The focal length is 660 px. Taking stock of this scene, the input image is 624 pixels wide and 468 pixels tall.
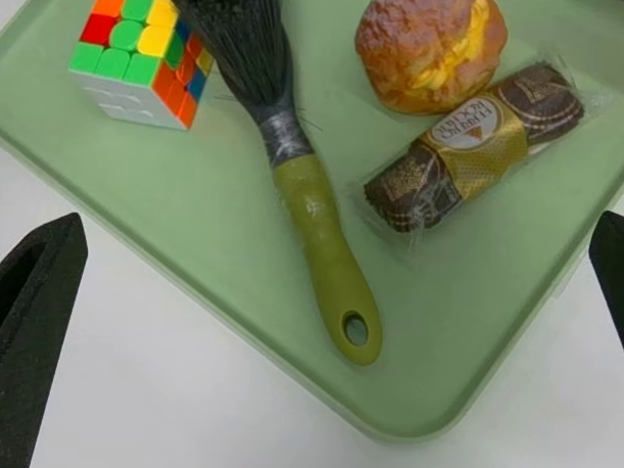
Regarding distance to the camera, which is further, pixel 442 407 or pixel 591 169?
pixel 591 169

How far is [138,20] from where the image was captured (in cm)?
36.7

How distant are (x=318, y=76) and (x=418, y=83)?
2.85 inches

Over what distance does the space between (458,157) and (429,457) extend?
14.8cm

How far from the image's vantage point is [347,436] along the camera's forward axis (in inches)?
13.16

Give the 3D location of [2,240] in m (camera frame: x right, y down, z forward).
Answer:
(-0.194, 0.004, 0.405)

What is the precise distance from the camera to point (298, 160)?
356 mm

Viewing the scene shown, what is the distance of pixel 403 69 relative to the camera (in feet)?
1.14

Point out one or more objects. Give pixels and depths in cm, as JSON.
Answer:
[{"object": "tray", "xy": [498, 299], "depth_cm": 34.1}]

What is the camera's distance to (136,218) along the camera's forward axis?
1.287 ft

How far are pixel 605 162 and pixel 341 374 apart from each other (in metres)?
0.18

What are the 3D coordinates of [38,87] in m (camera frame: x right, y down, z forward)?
(-0.182, -0.097, 0.435)

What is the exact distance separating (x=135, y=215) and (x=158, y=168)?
3.2cm

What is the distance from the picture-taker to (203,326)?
0.36 metres

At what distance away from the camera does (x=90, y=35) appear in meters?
0.37

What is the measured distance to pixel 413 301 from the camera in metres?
0.35

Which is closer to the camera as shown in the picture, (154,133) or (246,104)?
(246,104)

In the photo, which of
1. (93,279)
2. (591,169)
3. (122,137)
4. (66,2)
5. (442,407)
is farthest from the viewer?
(66,2)
